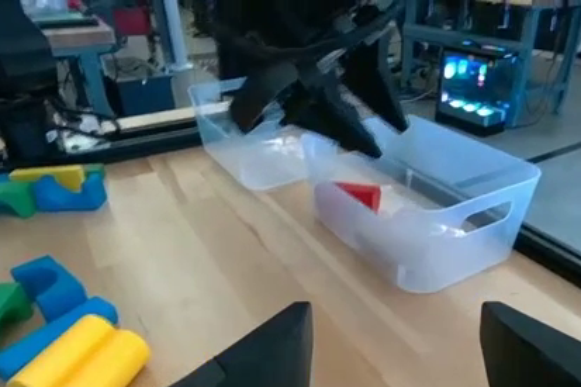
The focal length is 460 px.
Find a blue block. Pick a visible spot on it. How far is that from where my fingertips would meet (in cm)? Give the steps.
Where the fingertips would meet: at (395, 330), depth: about 10.9 cm
Blue block: at (52, 287), depth: about 33.6 cm
Ahead = object depth - fingertip depth = 33.6 - 10.9 = 22.7 cm
Right of the fingertips: about -23.2 cm
Down from the fingertips: about 0.8 cm
Distance = sqrt(ahead^2 + right^2 + down^2) = sqrt(22.7^2 + (-23.2)^2 + 0.8^2) = 32.5 cm
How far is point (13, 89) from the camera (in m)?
0.502
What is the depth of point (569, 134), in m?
3.387
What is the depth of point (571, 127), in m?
3.511
